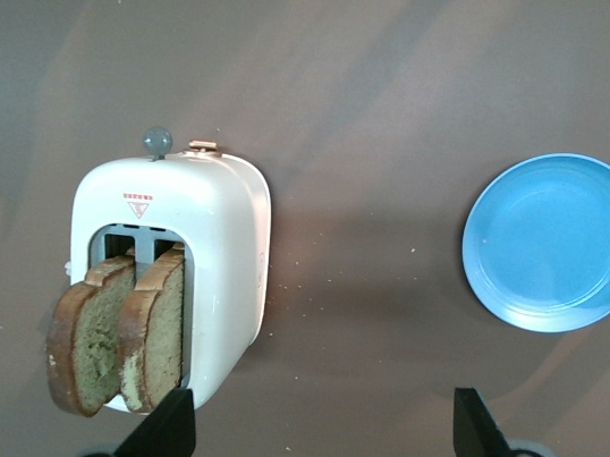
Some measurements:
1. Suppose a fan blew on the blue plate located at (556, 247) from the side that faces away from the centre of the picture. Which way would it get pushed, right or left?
left
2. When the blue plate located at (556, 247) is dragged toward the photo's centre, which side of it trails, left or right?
right
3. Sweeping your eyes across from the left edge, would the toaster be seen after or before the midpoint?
before
